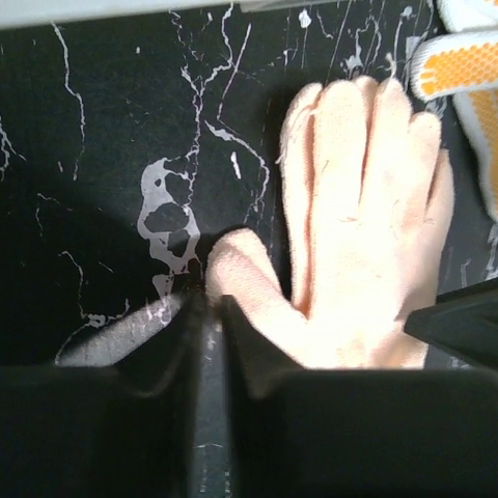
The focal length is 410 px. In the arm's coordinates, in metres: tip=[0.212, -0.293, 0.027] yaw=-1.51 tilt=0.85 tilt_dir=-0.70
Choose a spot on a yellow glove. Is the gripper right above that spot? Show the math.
Yellow glove: at (492, 64)
Where the gripper would land: (187, 291)
Error right in the picture ≈ 0.185 m
Error up in the picture ≈ 0.096 m
Picture right, in the arm's axes = (cos(yaw), sin(yaw)) = (cos(-1.51), sin(-1.51)) = (0.061, -0.998)
Picture up, in the arm's axes = (-sin(yaw), cos(yaw)) = (0.998, 0.061)
Move = error right * picture right + error up * picture up = 0.185 * (0.061, -0.998) + 0.096 * (0.998, 0.061) = (0.107, -0.179) m
Goal = tip + move = (0.212, -0.293) + (0.107, -0.179) = (0.319, -0.472) m
Length of the move = sqrt(0.107^2 + (-0.179)^2) = 0.209 m
Lined up (within 0.02 m)? 0.209 >= 0.02, so no
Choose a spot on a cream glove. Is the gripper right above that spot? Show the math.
Cream glove: at (367, 171)
Where the gripper would land: (187, 291)
Error right in the picture ≈ 0.091 m
Error up in the picture ≈ 0.043 m
Picture right, in the arm's axes = (cos(yaw), sin(yaw)) = (cos(-1.51), sin(-1.51)) = (0.061, -0.998)
Picture up, in the arm's axes = (-sin(yaw), cos(yaw)) = (0.998, 0.061)
Move = error right * picture right + error up * picture up = 0.091 * (0.061, -0.998) + 0.043 * (0.998, 0.061) = (0.048, -0.088) m
Goal = tip + move = (0.212, -0.293) + (0.048, -0.088) = (0.260, -0.381) m
Length of the move = sqrt(0.048^2 + (-0.088)^2) = 0.100 m
Lined up (within 0.02 m)? 0.100 >= 0.02, so no
